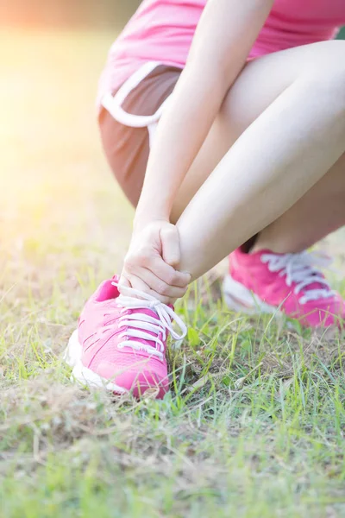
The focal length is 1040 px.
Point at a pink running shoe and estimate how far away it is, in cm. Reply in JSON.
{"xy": [122, 341], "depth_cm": 142.4}
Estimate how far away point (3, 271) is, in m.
1.96
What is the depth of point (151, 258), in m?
1.43
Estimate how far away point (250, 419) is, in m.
1.35
